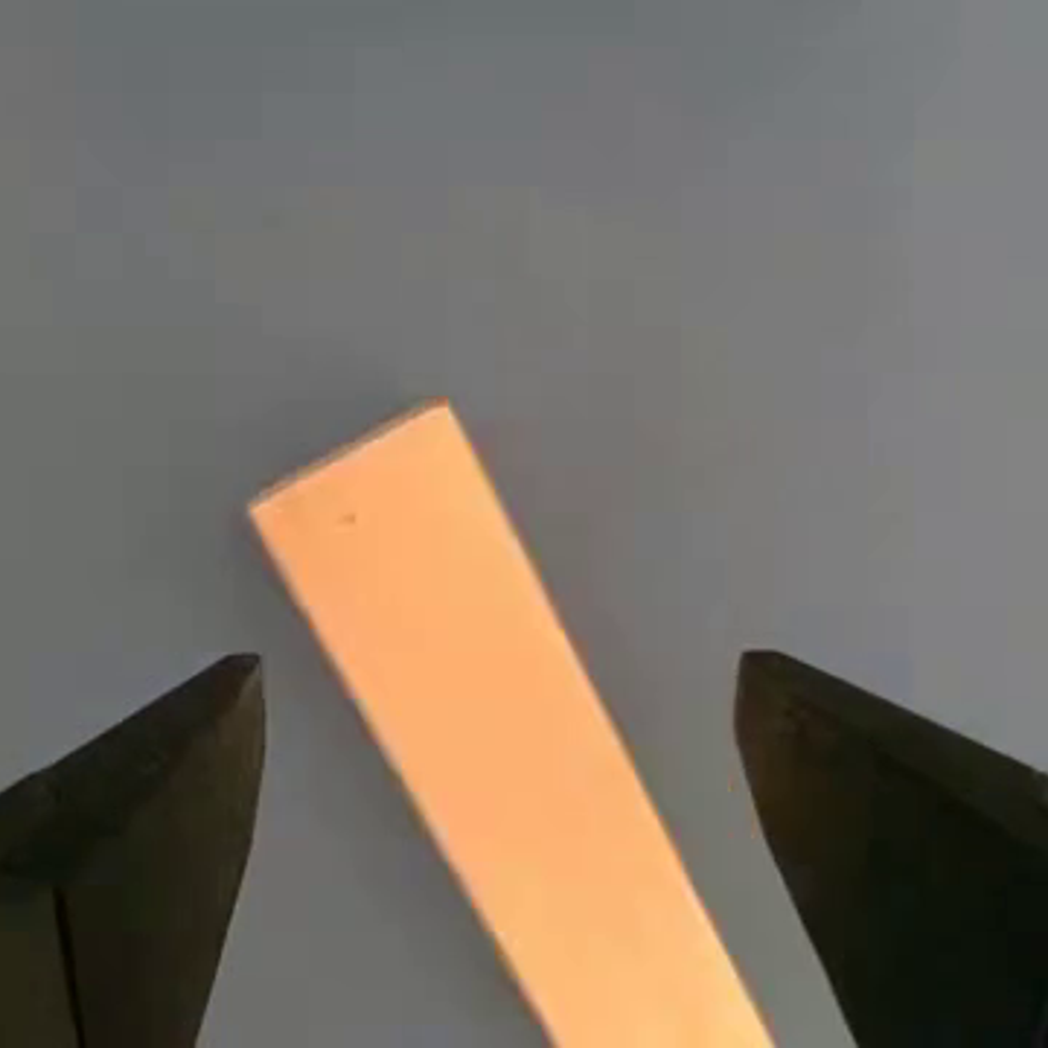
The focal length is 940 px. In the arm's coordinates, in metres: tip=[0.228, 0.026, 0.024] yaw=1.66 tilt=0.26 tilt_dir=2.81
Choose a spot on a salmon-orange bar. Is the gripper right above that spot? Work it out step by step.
Salmon-orange bar: pixel (385, 528)
Spot straight below the gripper: (459, 640)
Error right in the image ≈ -0.011 m
Error up in the image ≈ 0.016 m
Image right, in the arm's axes = (cos(yaw), sin(yaw)) = (cos(1.66), sin(1.66)) = (-0.089, 0.996)
Image up, in the arm's axes = (-sin(yaw), cos(yaw)) = (-0.996, -0.089)
Move = error right × image right + error up × image up = -0.011 × (-0.089, 0.996) + 0.016 × (-0.996, -0.089) = (-0.015, -0.012) m
Target = tip + move = (0.228, 0.026) + (-0.015, -0.012) = (0.213, 0.014) m
Length of the move = √((-0.015)² + (-0.012)²) = 0.019 m
Lined up (within 0.02 m)? 0.019 < 0.02, so yes
